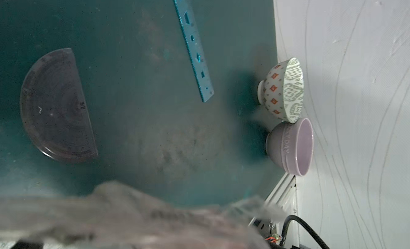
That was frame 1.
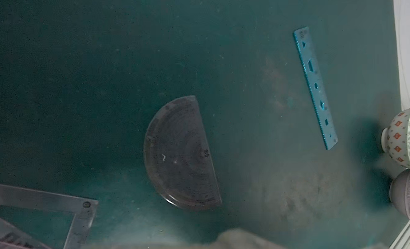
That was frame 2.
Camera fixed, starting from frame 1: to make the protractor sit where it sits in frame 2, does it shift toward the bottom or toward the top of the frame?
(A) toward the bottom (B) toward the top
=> A
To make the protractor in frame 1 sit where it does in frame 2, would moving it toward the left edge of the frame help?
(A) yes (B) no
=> B
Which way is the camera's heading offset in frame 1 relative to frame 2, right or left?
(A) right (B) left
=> A
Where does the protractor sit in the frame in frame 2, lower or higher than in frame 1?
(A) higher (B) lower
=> B
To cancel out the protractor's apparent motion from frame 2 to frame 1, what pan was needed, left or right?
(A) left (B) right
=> A
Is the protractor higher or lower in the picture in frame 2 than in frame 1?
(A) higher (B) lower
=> B
